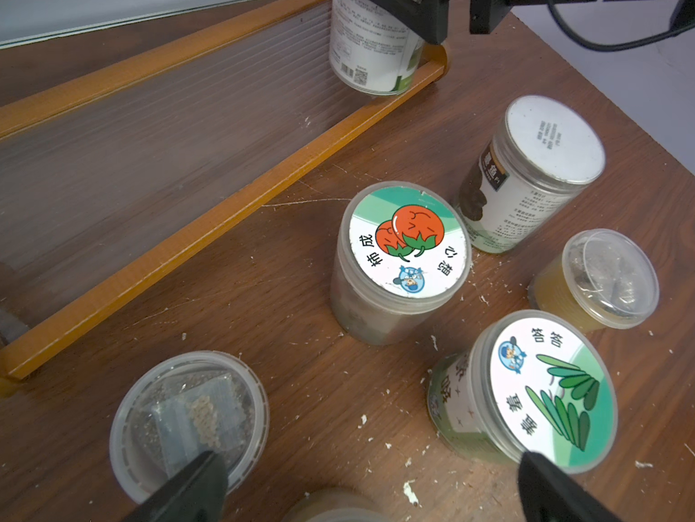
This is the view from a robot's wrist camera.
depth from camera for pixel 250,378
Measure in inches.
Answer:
6.4 in
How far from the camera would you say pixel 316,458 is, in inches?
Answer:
8.0 in
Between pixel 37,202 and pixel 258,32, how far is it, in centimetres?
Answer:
27.5 cm
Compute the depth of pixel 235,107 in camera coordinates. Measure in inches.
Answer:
12.8 in
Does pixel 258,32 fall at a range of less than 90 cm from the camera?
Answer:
yes
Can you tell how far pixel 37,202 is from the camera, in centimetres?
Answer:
25.5 cm
